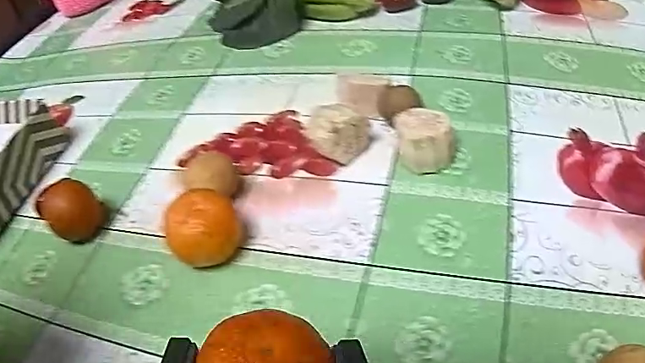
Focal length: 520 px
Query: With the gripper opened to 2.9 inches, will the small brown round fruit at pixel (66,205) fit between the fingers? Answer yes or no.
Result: yes
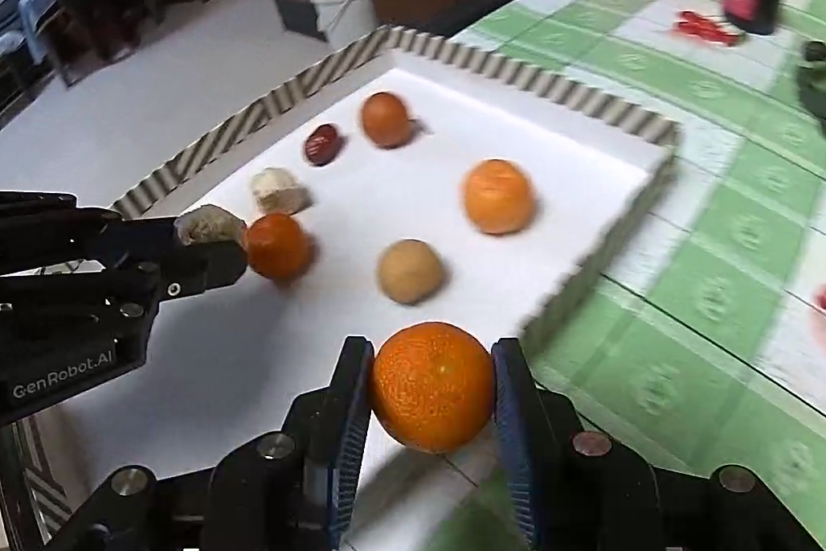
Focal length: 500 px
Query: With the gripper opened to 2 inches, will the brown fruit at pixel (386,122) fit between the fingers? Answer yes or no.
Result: yes
